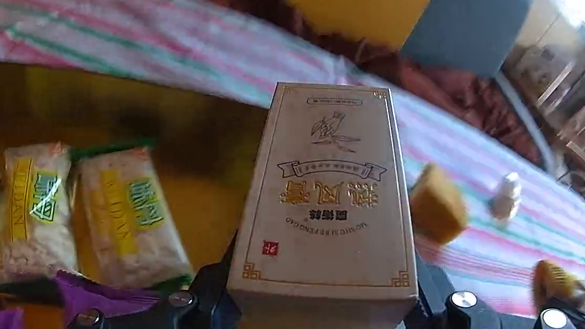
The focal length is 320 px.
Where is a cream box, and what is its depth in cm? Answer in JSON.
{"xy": [323, 263], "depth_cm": 8.5}
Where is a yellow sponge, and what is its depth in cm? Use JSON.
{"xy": [437, 206], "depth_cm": 27.0}
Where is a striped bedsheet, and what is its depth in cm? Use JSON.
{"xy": [95, 33], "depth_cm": 26.9}
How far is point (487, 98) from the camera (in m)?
0.702
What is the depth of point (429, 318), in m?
0.072
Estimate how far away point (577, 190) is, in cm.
104.1
